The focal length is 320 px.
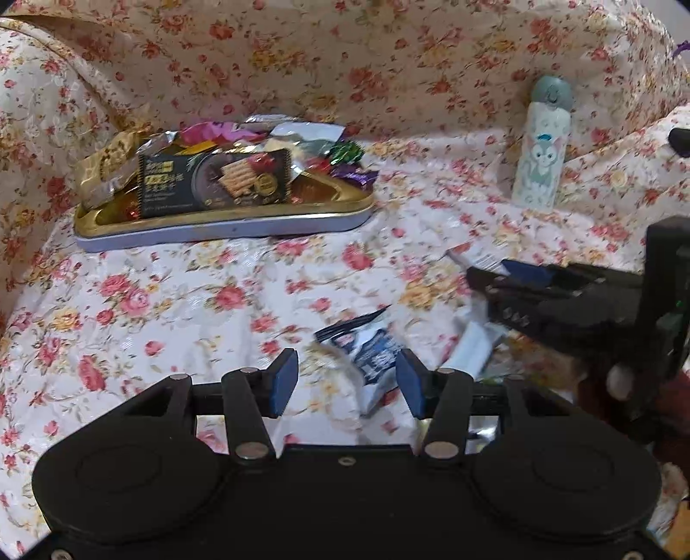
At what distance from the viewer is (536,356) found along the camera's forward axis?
220mm

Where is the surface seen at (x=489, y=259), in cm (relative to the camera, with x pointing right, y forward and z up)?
(13.7, 29.3, 2.1)

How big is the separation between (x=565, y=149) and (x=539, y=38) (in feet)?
0.514

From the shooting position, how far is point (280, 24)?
26.0 centimetres

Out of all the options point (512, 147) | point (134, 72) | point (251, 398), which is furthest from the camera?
point (512, 147)

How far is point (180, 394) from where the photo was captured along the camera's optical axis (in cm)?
7.9

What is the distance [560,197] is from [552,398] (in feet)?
1.461

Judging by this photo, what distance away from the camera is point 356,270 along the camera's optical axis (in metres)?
0.261

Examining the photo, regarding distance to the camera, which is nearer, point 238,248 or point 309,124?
point 238,248

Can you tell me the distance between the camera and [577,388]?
181mm

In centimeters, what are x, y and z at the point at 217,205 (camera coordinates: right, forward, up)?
(-11.0, 24.8, 6.3)

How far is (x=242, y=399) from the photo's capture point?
0.264 ft

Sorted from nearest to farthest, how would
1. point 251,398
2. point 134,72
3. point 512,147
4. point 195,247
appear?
point 251,398 → point 195,247 → point 134,72 → point 512,147

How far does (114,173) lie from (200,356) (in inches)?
8.11

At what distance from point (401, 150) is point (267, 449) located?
0.432 meters

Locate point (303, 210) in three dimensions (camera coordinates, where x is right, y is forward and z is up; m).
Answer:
(-0.038, 0.262, 0.059)

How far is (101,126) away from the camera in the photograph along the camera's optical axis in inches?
11.04

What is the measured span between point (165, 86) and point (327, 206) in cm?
29.0

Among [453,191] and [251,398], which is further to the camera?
[453,191]

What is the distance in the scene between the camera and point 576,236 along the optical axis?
35.3 cm

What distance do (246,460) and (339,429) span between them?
4.96 inches

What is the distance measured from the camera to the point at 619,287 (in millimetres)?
170

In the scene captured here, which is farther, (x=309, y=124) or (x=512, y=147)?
(x=512, y=147)
